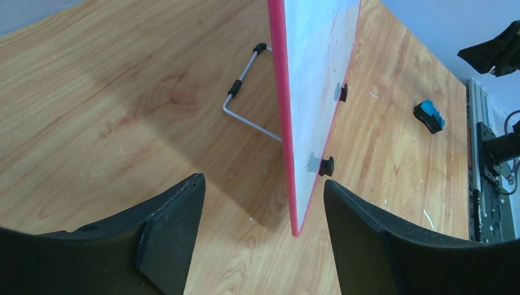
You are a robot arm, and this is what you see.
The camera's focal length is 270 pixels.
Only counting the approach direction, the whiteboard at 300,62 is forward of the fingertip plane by 50 mm.
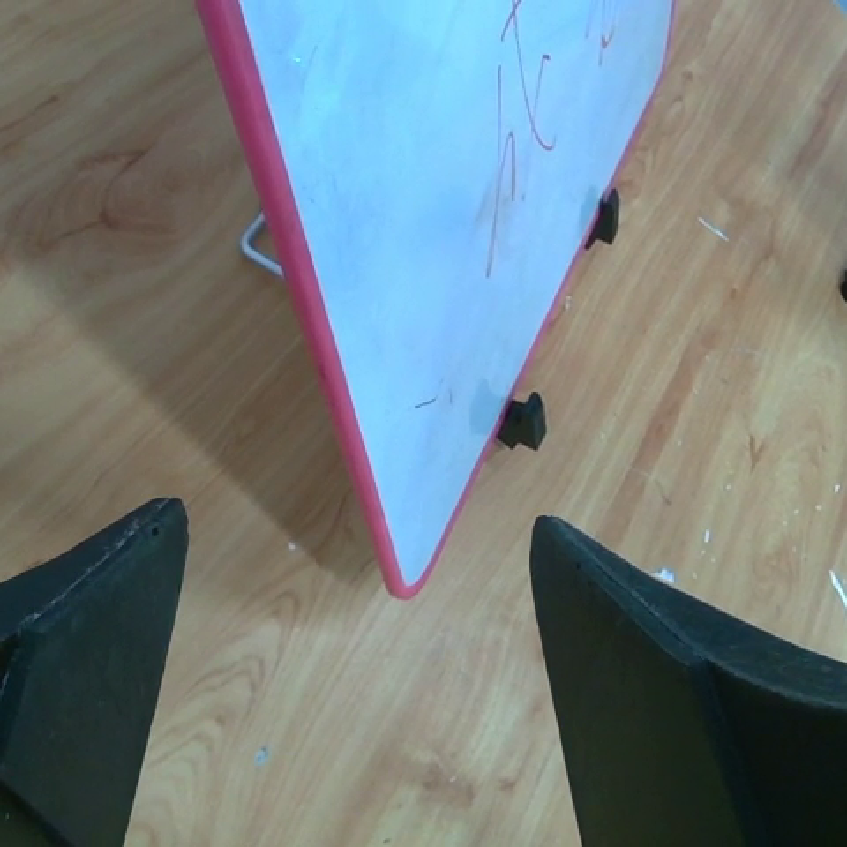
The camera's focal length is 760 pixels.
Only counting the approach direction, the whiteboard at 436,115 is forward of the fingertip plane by 115 mm.
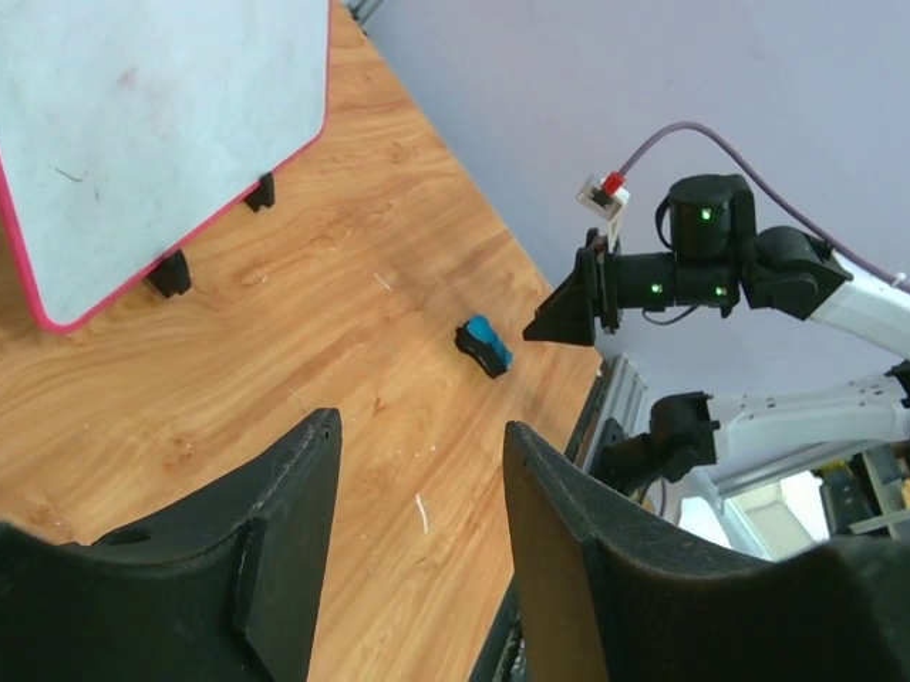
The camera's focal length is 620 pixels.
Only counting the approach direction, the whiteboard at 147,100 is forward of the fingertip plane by 266 mm.
